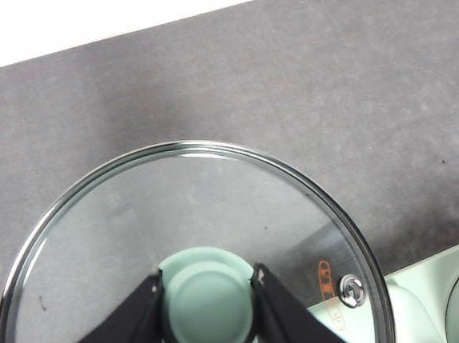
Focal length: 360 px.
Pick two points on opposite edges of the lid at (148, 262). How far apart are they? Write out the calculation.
Physical span ≈ 14.8 cm
Edge pixels: (14, 262), (375, 262)
Apparent span = 375 - 14 = 361 px
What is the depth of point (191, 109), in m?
0.43
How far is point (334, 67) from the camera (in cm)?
45.5
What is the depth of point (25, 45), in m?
0.41
